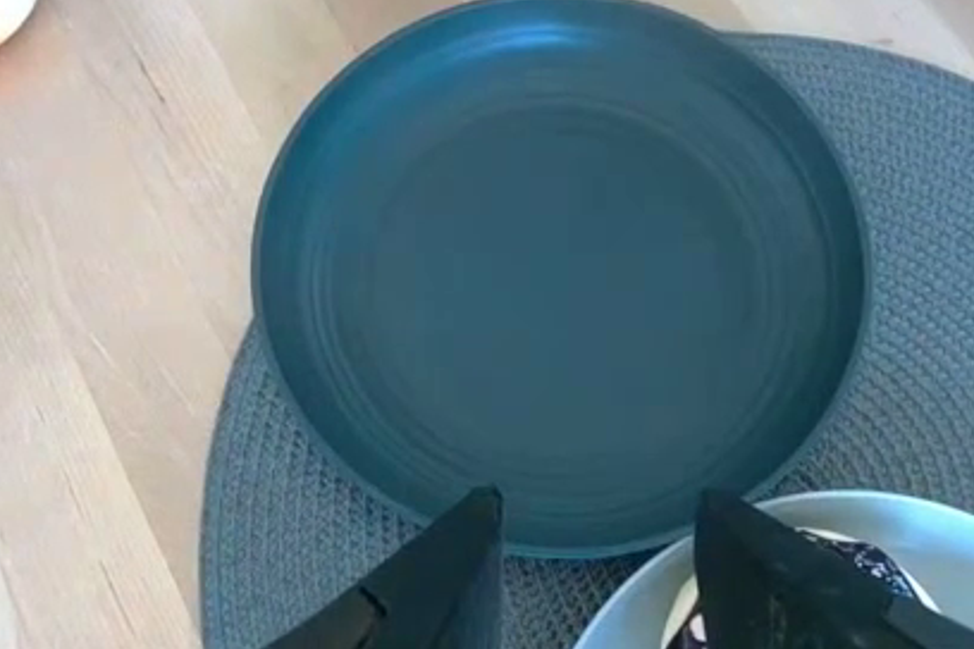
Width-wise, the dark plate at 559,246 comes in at 19 centimetres.
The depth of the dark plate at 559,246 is 27 centimetres.
